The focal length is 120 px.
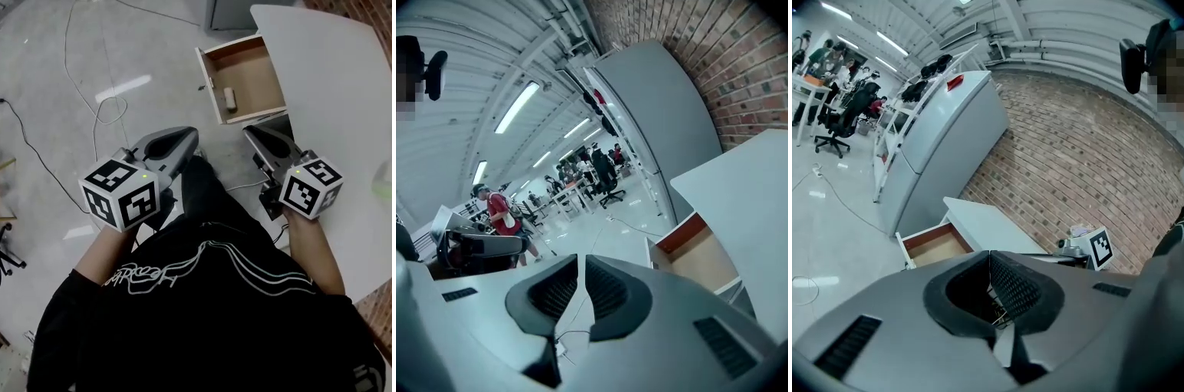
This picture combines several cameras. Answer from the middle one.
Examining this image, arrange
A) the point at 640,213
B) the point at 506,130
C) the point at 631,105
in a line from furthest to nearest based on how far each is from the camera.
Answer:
the point at 506,130 → the point at 640,213 → the point at 631,105

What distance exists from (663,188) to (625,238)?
0.88m

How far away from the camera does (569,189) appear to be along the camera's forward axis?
98.43 inches

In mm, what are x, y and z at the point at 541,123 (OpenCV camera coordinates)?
(-1516, -2229, 2988)

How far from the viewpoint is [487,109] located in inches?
48.56

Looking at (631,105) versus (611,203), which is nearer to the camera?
(631,105)

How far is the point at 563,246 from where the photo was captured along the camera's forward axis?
2027 mm

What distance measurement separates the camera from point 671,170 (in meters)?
0.68

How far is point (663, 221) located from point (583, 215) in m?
2.00

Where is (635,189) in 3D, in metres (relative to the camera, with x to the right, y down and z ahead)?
(0.977, -0.146, 2.554)

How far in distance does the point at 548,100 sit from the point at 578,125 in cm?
179.8

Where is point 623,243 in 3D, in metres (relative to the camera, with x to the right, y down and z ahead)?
(0.388, 0.577, 1.358)

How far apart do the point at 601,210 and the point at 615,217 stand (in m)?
0.64

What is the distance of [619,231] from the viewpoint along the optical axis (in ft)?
5.26

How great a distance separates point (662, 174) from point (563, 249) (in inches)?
75.88

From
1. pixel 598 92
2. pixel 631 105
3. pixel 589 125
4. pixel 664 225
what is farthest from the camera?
pixel 589 125

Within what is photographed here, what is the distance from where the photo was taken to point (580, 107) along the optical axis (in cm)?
340.5

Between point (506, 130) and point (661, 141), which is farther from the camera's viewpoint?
point (506, 130)

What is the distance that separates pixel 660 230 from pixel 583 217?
6.179 ft

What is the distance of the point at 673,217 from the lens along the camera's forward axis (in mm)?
812

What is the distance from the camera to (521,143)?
317.2 cm

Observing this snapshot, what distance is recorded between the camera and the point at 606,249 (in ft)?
4.68
